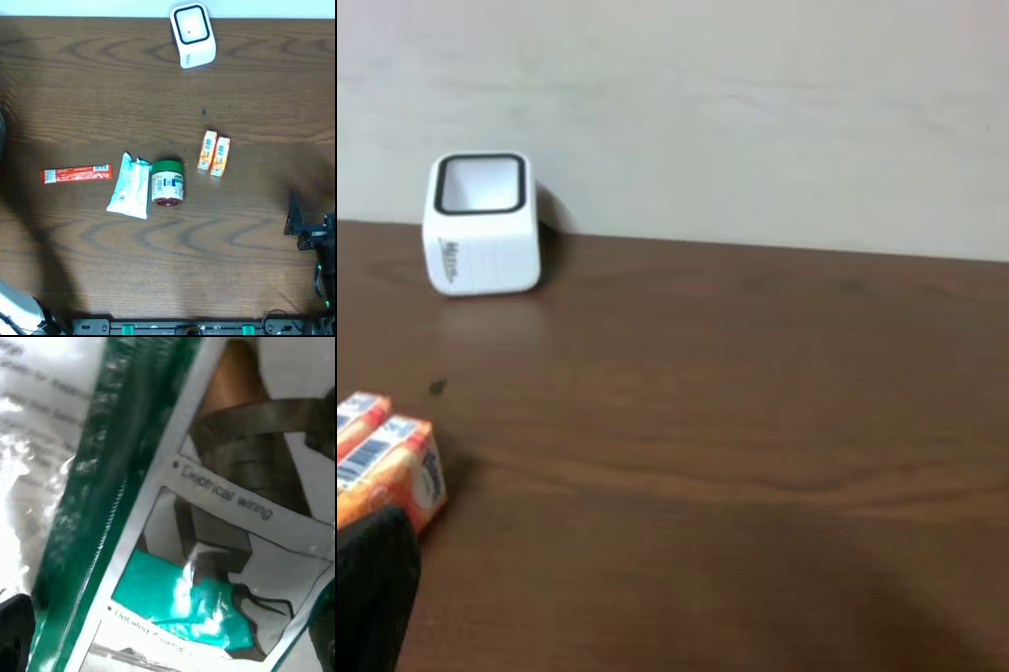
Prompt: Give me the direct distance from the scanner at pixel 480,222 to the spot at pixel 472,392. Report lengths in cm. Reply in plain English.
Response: Straight-line distance, the scanner at pixel 480,222 to the spot at pixel 472,392: 15.6 cm.

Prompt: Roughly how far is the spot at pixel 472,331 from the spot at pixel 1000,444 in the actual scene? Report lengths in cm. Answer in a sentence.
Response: The estimated distance from the spot at pixel 1000,444 to the spot at pixel 472,331 is 37.2 cm.

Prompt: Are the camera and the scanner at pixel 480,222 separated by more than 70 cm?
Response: No.

